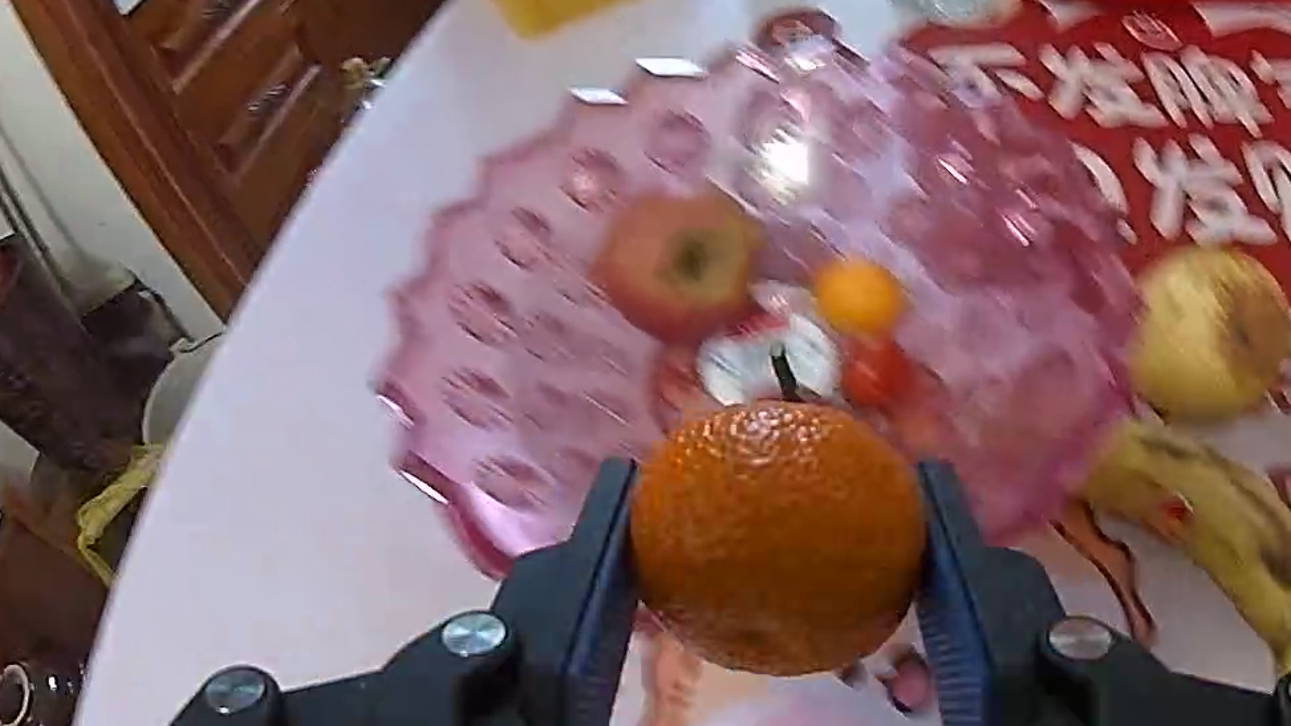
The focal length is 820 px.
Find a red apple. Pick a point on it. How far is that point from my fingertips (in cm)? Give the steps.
Where the fingertips would meet: at (762, 492), depth ≈ 13.1 cm
Red apple: at (678, 264), depth ≈ 31.1 cm
Ahead = object depth - fingertip depth = 31.1 - 13.1 = 18.0 cm
Right of the fingertips ≈ -3.2 cm
Down from the fingertips ≈ -4.0 cm
Total distance = √(ahead² + right² + down²) = √(18.0² + (-3.2)² + (-4.0)²) = 18.7 cm
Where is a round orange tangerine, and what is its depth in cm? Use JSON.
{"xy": [775, 538], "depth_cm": 9.1}
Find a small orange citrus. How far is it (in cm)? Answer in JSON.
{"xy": [857, 293], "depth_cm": 32.0}
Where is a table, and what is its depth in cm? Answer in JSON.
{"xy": [304, 574], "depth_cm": 29.0}
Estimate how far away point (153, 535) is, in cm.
30.4
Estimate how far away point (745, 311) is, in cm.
33.5
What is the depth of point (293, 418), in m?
0.346
